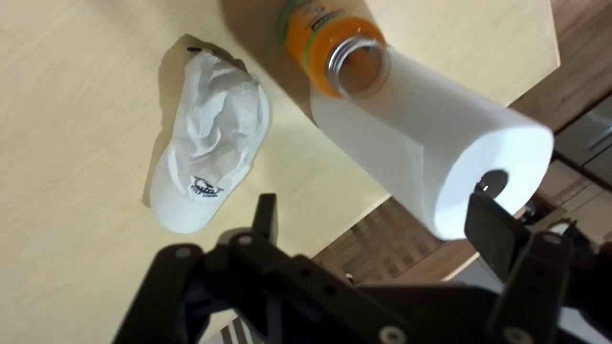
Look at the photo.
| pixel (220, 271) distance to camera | 4in |
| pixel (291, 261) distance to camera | 4in |
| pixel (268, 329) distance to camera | 4in |
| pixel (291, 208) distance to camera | 27in |
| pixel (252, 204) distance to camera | 25in |
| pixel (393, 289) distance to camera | 4in |
